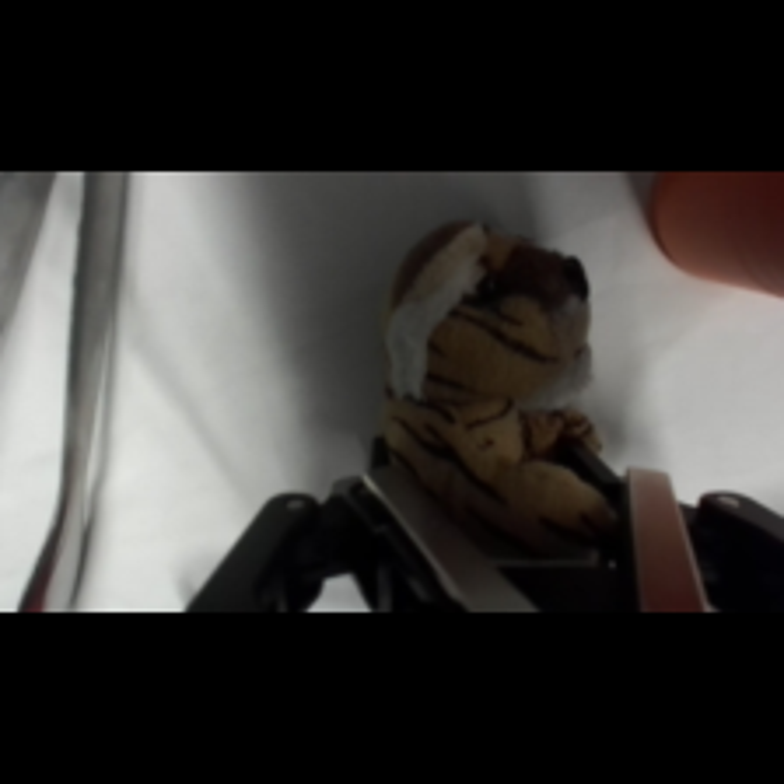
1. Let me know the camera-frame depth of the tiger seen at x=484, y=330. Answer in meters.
I'd estimate 0.10 meters.
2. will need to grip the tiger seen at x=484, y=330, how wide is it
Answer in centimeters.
Best guess: 6 centimeters.
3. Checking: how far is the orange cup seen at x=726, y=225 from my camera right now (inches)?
Around 4 inches.
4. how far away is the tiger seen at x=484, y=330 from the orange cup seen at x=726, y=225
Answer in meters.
It's about 0.07 meters.
